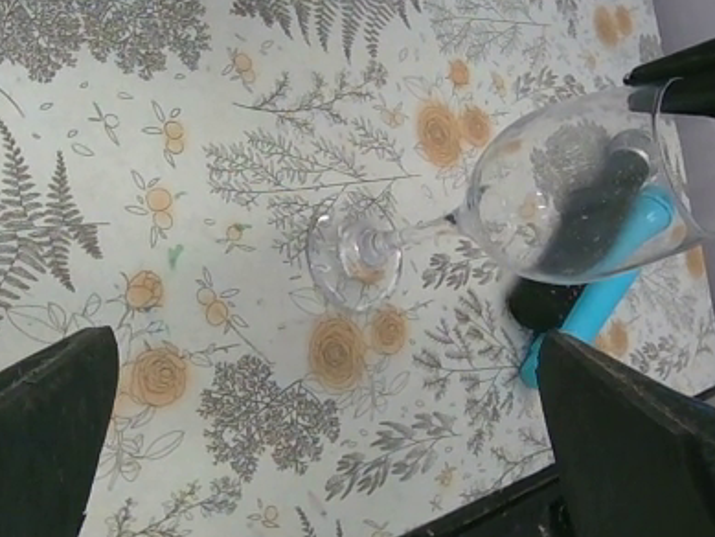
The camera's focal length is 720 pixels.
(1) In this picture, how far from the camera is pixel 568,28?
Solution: It's roughly 614 mm from the lens.
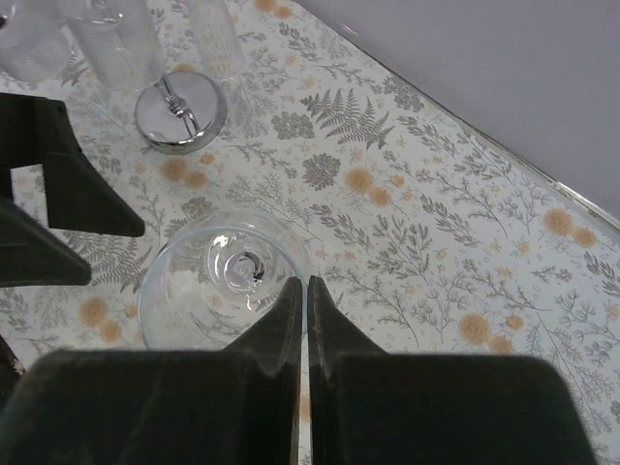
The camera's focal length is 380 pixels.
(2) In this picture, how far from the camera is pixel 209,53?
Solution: It's roughly 460 mm from the lens.
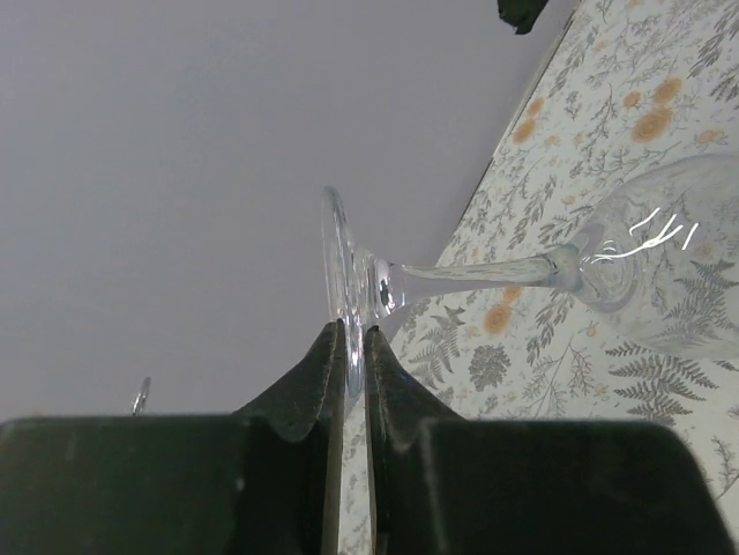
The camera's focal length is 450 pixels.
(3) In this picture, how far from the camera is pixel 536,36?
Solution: It's roughly 689 mm from the lens.
